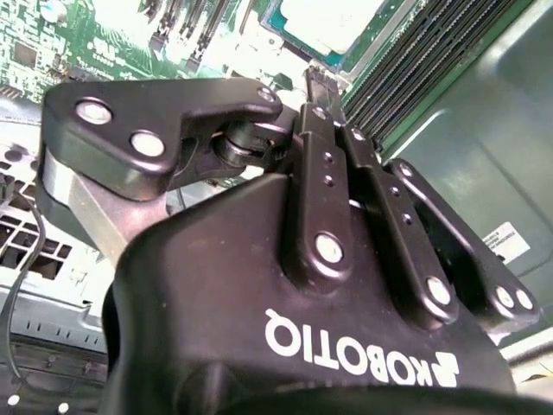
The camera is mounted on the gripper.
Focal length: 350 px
Depth comparison between the spot at pixel 420,113 and the cpu at pixel 333,20: which is farther?
The spot at pixel 420,113
From the cpu at pixel 333,20, how far is the spot at pixel 420,113?
0.084 meters
whether the spot at pixel 520,285 is farther from the viewer than the spot at pixel 468,217
Nope
Would you say the spot at pixel 460,198 sits under 0.08 meters away from the camera?
Nope
From the camera's point of view, is the spot at pixel 492,276 more than 0.13 meters away?
Nope
